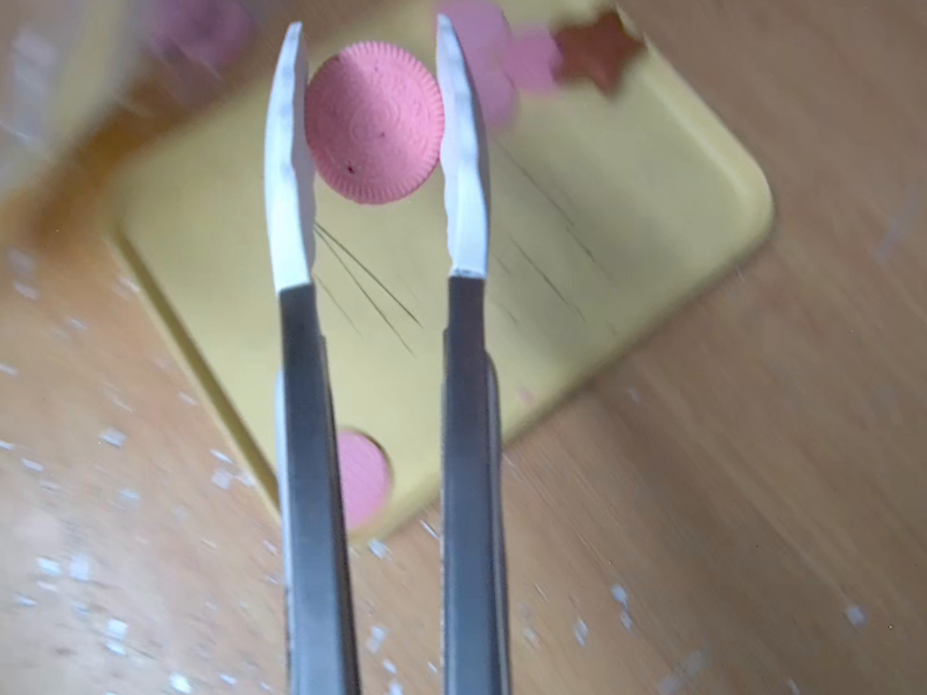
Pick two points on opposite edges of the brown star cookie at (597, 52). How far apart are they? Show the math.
Physical span ≈ 4.4 cm
Edge pixels: (559, 27), (623, 69)
Apparent span = sqrt((623 - 559)^2 + (69 - 27)^2) = 77 px
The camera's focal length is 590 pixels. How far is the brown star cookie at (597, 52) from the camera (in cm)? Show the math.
Depth = focal length * physical span / apparent span = 590 * 4.4 / 77 = 33.7 cm
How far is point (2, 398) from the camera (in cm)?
29.3
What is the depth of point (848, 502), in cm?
29.2
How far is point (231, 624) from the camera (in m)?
0.270
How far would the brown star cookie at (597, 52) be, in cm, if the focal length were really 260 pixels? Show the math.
Depth = focal length * physical span / apparent span = 260 * 4.4 / 77 = 14.9 cm
